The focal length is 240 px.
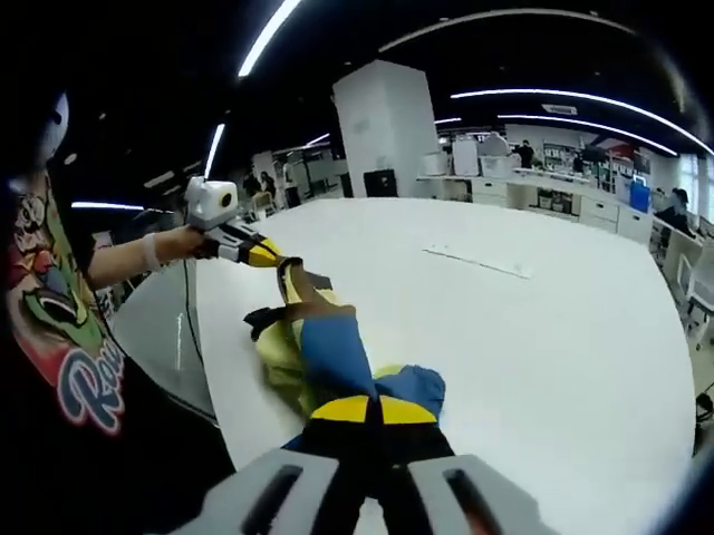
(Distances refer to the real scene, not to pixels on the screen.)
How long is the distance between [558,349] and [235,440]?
1.438ft

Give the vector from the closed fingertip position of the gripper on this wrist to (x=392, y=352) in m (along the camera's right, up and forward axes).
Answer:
(0.020, -0.036, 0.183)

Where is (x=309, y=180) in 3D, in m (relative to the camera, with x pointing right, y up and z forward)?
(-1.460, 2.613, 5.247)

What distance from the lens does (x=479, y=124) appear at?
176.53 inches

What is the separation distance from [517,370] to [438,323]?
14.1 centimetres

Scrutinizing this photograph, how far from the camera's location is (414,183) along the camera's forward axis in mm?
2835

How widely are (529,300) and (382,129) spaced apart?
9.673ft

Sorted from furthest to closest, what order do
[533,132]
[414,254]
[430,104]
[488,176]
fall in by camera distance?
1. [533,132]
2. [430,104]
3. [488,176]
4. [414,254]

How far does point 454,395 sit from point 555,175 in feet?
16.401

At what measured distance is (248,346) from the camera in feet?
1.203

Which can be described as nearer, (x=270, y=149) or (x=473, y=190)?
(x=473, y=190)

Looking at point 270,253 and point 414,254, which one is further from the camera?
point 414,254

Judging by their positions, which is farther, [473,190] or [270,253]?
[473,190]

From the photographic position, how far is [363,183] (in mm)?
3135

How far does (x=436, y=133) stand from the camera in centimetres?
288.0

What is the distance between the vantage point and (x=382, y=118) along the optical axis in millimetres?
2411

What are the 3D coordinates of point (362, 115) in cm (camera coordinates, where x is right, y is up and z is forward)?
(-9.4, 231.7, 257.8)

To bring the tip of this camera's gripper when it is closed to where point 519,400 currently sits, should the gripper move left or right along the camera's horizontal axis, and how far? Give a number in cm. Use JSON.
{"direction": "right", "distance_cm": 15.8}

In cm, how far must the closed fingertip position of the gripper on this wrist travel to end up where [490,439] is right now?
15.5

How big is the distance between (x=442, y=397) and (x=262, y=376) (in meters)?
0.246

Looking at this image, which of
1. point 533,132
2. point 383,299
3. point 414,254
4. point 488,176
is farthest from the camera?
point 533,132

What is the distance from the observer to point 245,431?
218mm

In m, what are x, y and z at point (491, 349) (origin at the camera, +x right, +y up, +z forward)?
(0.165, -0.086, 0.278)

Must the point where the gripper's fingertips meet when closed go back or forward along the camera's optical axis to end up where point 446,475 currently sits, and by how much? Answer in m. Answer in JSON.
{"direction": "back", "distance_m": 0.079}

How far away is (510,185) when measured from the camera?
1.864m

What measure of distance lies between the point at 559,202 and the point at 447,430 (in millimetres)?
4831

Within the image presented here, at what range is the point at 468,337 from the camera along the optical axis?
0.308 metres
